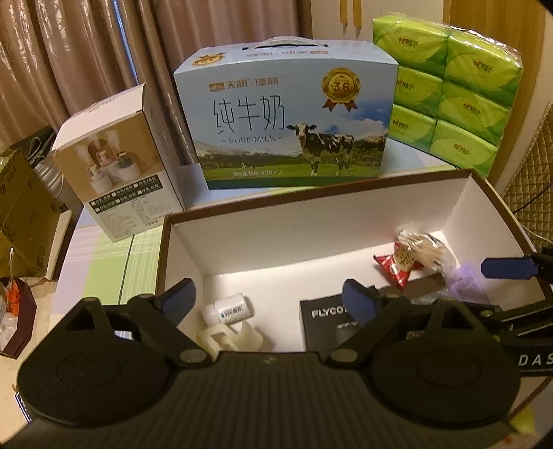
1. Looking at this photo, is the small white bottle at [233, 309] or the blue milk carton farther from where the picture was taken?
blue milk carton
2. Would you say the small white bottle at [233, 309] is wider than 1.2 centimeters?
yes
